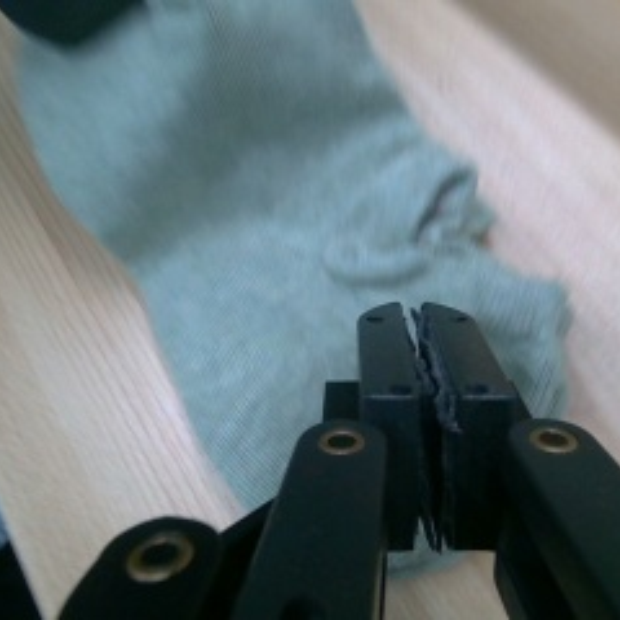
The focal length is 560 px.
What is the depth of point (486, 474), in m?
0.07
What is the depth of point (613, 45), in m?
0.15
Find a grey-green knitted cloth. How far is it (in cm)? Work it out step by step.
Position in the image: (244, 164)
Edge pixels: (150, 311), (435, 144)
Size in pixels = √((435 - 150)² + (311 - 144)²) = 330 px
Actual size ≈ 7.9 cm
Depth = focal length × actual size / size in pixels = 560 × 7.9 / 330 = 13.4 cm
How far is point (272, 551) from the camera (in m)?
0.05
